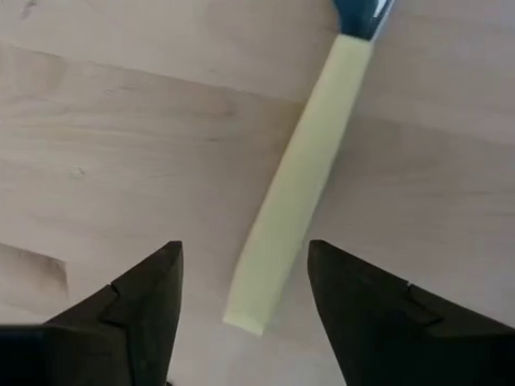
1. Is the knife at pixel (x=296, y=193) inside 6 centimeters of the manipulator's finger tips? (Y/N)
Y.
